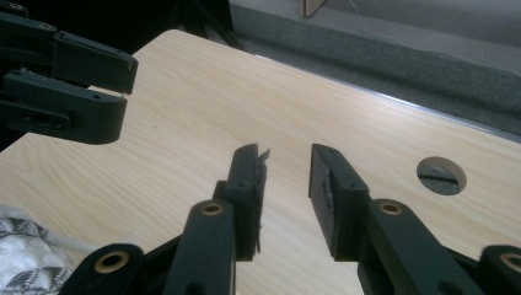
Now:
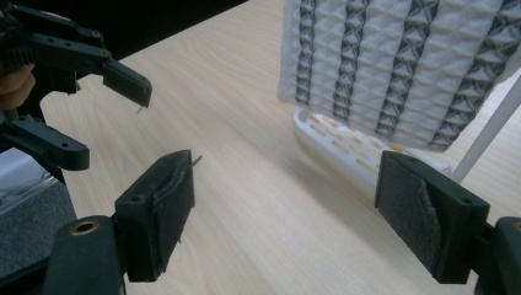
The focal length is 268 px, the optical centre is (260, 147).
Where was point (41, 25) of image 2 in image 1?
moved
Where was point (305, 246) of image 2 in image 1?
out of view
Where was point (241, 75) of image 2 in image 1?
[90, 208]
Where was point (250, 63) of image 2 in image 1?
[101, 185]
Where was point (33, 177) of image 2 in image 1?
out of view
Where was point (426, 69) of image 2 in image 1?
out of view
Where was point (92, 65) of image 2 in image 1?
moved
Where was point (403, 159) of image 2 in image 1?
on the gripper
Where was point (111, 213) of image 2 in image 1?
out of view
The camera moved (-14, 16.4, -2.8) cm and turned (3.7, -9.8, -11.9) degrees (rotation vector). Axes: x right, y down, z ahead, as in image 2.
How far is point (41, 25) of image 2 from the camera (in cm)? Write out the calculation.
Match in image 1: it moved, so can't triangulate
Estimated depth ≈ 19.7 cm
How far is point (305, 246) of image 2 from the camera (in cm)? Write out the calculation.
Match in image 1: out of view, so can't triangulate
Estimated depth ≈ 21.6 cm
